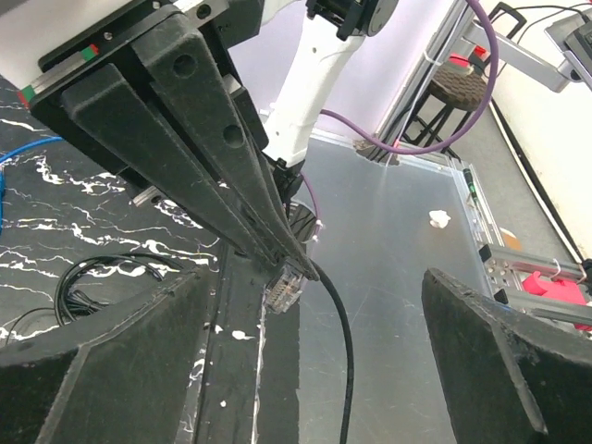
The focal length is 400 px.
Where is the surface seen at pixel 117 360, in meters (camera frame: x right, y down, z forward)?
(-0.037, 0.029, 0.085)

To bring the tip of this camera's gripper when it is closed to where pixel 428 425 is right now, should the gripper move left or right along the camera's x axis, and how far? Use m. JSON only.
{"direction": "right", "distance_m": 0.177}

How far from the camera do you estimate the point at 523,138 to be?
2942 millimetres

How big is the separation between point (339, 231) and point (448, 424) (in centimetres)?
35.0

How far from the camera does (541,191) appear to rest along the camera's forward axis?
268.7cm

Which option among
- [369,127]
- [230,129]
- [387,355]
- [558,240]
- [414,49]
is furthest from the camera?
[558,240]

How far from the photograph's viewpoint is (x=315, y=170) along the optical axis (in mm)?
819

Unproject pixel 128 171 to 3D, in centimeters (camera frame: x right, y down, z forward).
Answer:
(-7.9, -2.4, 19.4)

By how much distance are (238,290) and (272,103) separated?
1.471 feet

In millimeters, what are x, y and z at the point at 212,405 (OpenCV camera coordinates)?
(-99, 219, 479)

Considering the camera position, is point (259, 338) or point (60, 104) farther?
point (259, 338)

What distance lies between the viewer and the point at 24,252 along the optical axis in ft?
1.738

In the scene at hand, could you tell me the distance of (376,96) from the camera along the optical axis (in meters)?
0.845

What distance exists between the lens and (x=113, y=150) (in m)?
0.144

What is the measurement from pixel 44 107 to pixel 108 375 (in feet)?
0.316

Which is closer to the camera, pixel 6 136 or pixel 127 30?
pixel 127 30

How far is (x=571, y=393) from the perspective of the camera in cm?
5.8

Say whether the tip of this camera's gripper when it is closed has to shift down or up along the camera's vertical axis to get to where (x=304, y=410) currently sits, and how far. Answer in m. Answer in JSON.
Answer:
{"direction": "down", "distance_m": 0.220}

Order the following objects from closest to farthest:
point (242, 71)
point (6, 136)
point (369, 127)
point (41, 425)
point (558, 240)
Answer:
point (41, 425) → point (6, 136) → point (242, 71) → point (369, 127) → point (558, 240)

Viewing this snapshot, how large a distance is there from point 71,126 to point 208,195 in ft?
0.173

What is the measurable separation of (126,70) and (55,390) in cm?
10.8

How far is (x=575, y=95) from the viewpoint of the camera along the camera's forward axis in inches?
98.81

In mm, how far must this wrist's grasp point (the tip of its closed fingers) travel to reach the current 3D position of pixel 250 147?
58

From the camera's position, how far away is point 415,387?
570 mm

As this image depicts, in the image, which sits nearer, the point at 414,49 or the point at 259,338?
the point at 259,338

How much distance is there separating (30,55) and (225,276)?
1.602ft

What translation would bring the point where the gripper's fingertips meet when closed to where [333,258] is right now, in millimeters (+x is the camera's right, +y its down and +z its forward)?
(58, 44, 536)
